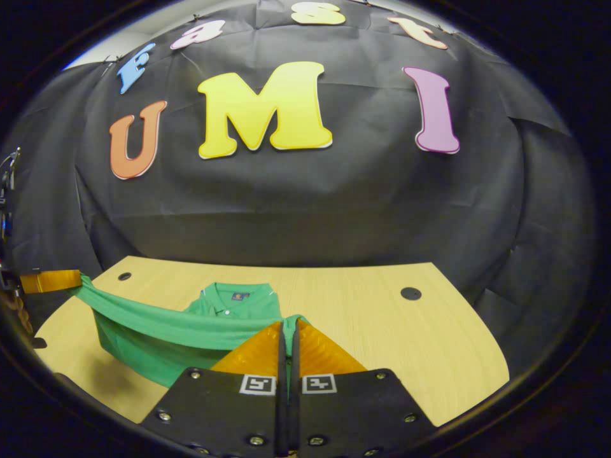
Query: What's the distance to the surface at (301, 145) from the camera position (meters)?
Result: It's about 0.452 meters away.
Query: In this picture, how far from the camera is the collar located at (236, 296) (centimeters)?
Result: 43.0 centimeters.
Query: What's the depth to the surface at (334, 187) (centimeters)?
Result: About 48.0 centimeters from the camera.
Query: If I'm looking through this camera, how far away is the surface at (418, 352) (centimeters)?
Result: It's about 24.6 centimeters away.
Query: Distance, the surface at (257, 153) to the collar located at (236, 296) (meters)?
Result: About 0.392 meters apart.
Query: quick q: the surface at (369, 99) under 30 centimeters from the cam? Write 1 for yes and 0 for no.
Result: 0
